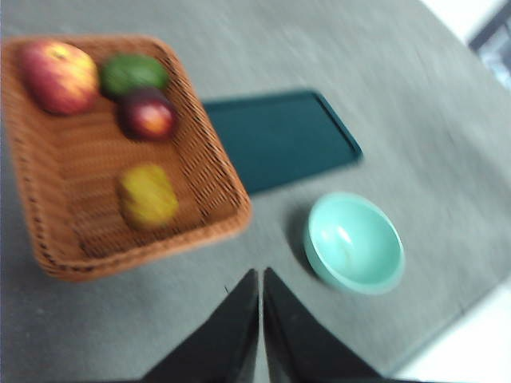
Estimate the left/right move needed to align the gripper with the bowl at (354, 246).
=> It's 12.0 cm to the right.
Estimate the left/right move needed to align the gripper with the apple at (59, 71).
=> It's 20.9 cm to the left.
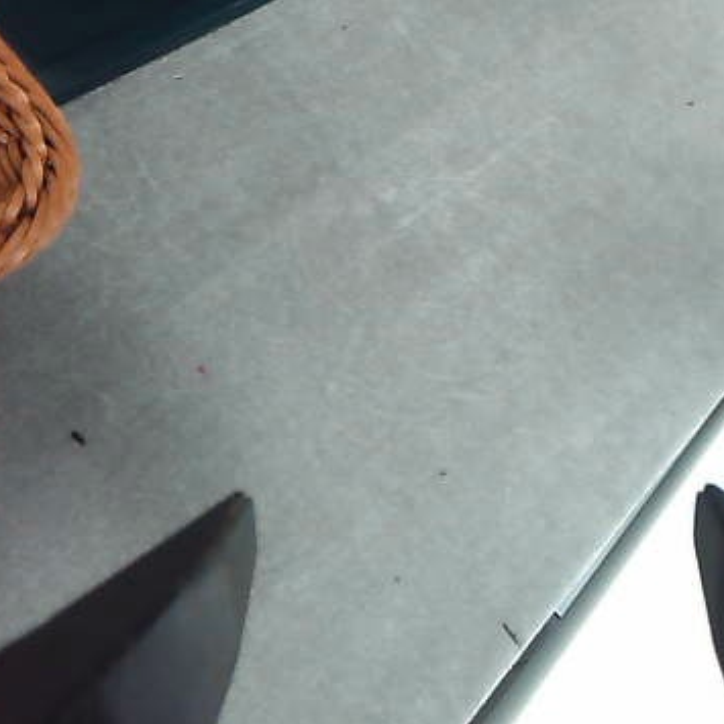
Estimate the left/right move needed to align the gripper with the glossy black tray at (84, 15).
=> It's 14.4 cm to the left.
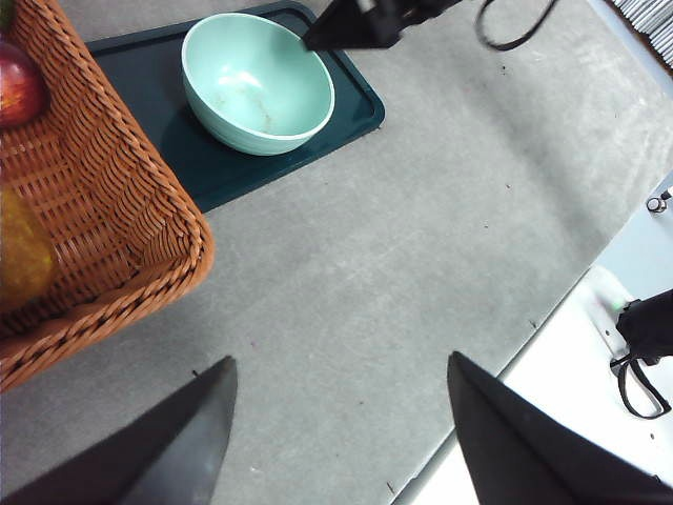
Estimate the left/right move needed to align the gripper with the black tray at (141, 63).
=> It's 16.8 cm to the left.
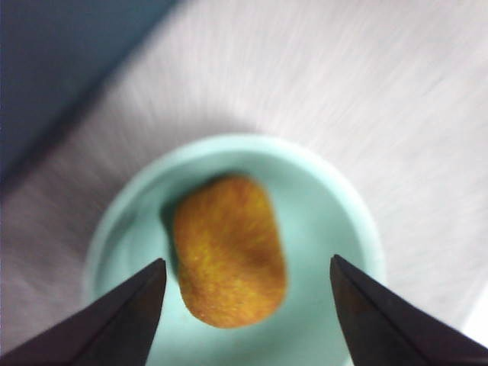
Estimate the left/right move needed to align the gripper with the teal bowl at (324, 220).
=> It's 3.7 cm to the right.
